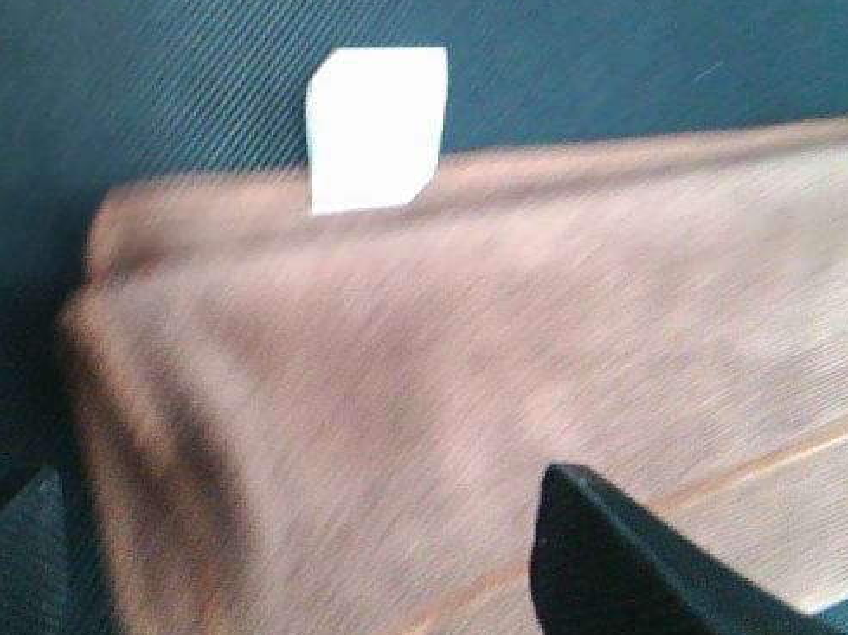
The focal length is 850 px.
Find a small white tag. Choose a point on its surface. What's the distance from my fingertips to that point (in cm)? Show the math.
Where the fingertips would meet: at (299, 527), depth ≈ 12.1 cm
Small white tag: at (374, 97), depth ≈ 20.0 cm
Forward = object depth - fingertip depth = 20.0 - 12.1 = 7.9 cm
Right of the fingertips ≈ 1.8 cm
Down from the fingertips ≈ -8.0 cm
Straight-line distance = √(forward² + right² + down²) = √(7.9² + 1.8² + (-8.0)²) = 11.4 cm
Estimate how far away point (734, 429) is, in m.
0.22
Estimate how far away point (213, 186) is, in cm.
18.4
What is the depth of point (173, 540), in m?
0.17
